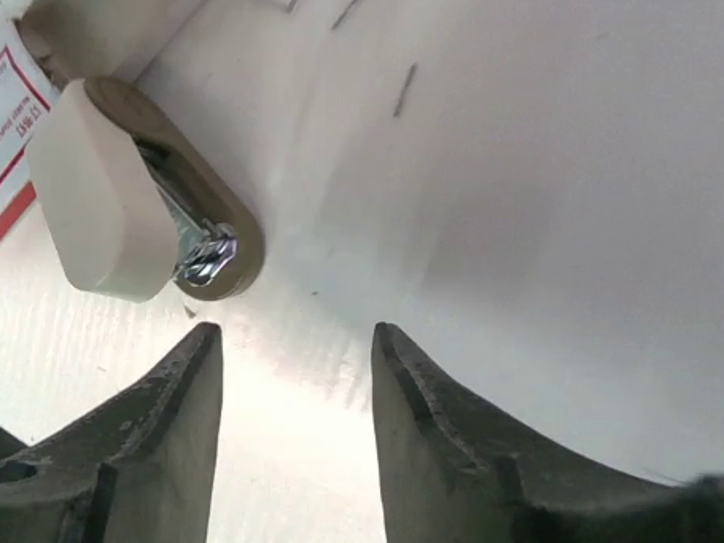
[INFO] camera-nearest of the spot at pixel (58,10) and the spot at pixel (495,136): The spot at pixel (495,136)
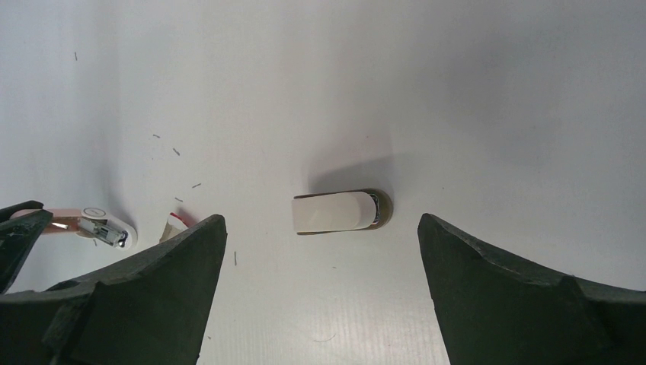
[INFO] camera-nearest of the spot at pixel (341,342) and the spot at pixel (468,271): The spot at pixel (468,271)
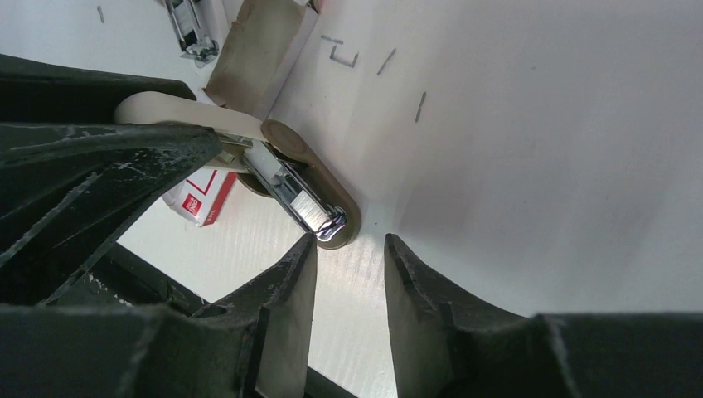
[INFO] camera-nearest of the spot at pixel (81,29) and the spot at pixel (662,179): The spot at pixel (662,179)
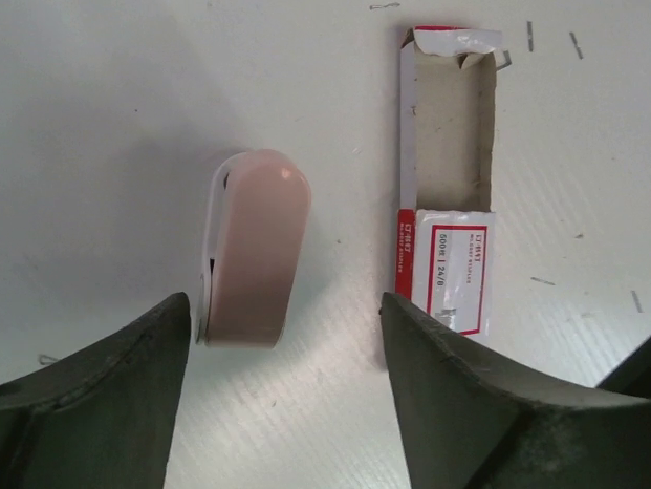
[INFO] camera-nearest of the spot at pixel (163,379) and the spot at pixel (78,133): The spot at pixel (163,379)
